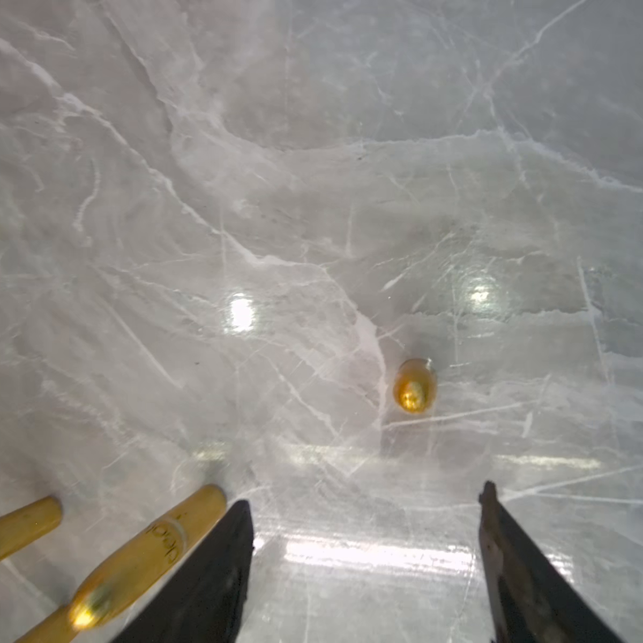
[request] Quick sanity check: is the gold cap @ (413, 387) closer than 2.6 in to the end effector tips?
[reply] Yes
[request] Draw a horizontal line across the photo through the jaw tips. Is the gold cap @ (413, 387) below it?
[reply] No
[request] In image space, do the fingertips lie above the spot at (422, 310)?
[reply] No
